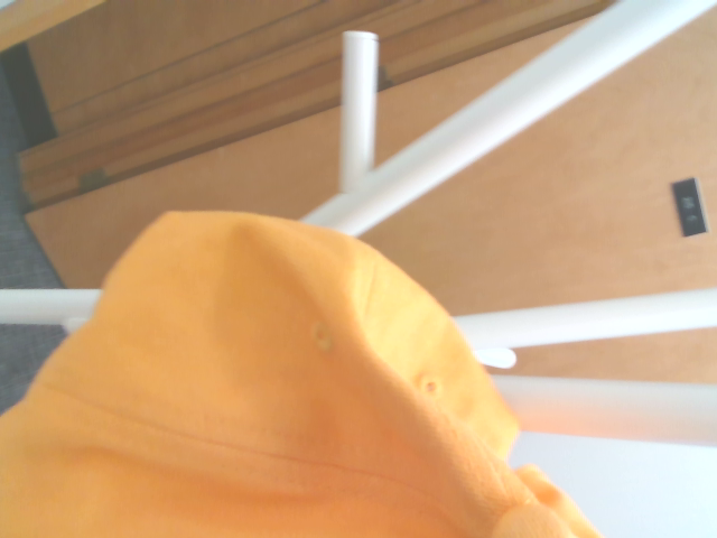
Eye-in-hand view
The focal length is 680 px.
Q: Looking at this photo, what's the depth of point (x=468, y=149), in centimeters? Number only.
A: 26.4
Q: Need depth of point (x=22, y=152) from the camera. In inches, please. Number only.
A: 76.2
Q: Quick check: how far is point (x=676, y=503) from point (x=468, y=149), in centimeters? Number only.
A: 131.6
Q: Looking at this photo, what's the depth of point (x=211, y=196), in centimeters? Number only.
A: 171.9
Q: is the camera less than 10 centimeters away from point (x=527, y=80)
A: no
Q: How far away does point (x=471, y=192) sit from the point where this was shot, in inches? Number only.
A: 61.5
